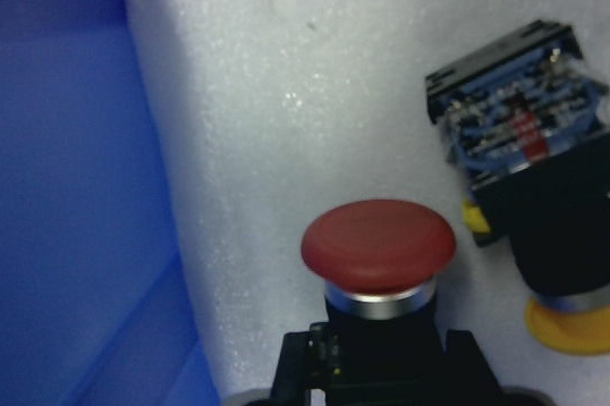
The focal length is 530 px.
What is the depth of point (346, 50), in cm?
16.4
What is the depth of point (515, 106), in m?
0.135
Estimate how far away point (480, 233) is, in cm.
15.2
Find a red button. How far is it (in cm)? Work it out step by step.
Location: (371, 246)
Opposite edges: (302, 246), (455, 246)
Size in the image = 455 - 302 = 153 px
True size: about 4.3 cm
Depth = focal length * true size / size in the image = 530 * 4.3 / 153 = 14.9 cm
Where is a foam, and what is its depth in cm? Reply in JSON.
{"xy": [293, 23], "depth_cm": 16.2}
